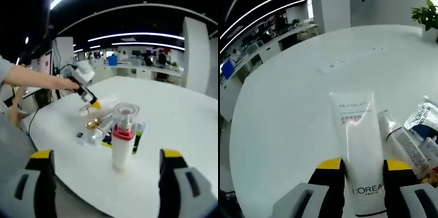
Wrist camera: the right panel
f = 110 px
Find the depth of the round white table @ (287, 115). The camera is 0.249 m from the round white table @ (287, 115).
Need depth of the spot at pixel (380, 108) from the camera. Roughly 0.195 m.
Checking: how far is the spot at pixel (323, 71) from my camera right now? Roughly 0.324 m.
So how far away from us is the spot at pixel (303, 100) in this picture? The depth is 0.264 m.
